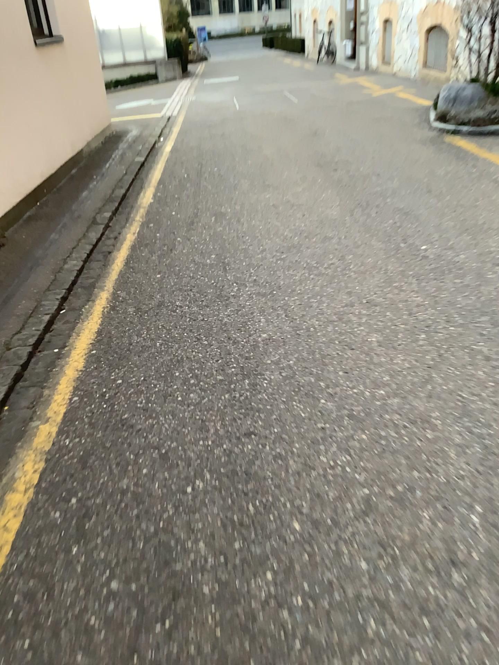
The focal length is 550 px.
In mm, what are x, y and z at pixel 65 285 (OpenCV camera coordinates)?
(-1130, -244, 3416)

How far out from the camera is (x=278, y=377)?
7.58ft

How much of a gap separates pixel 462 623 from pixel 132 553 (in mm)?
883

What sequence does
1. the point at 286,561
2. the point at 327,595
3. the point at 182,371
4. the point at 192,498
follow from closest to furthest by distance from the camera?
1. the point at 327,595
2. the point at 286,561
3. the point at 192,498
4. the point at 182,371

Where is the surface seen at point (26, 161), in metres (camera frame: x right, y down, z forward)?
(-1.90, -1.41, 4.75)

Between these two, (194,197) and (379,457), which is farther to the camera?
(194,197)

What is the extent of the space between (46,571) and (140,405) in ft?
2.56

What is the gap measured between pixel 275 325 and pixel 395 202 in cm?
208

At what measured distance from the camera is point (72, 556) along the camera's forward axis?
160 centimetres

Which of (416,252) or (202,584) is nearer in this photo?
(202,584)

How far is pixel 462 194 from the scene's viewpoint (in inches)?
170

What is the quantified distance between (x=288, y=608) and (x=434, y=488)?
586 millimetres

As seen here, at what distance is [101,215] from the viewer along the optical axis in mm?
4715

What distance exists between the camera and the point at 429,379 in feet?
7.16

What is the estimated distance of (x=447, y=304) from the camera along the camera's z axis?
2734 millimetres

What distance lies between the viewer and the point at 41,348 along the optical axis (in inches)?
107

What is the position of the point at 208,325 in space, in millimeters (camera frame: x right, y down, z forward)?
(-204, -3, 2797)

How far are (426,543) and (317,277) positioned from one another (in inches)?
73.8

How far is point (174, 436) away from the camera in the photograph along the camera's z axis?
6.67 feet

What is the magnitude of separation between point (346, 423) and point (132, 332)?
1.28 m

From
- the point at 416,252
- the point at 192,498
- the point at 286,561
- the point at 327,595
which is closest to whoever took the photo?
the point at 327,595

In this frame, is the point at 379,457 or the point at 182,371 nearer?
the point at 379,457

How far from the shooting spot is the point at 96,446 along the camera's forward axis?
6.64 ft
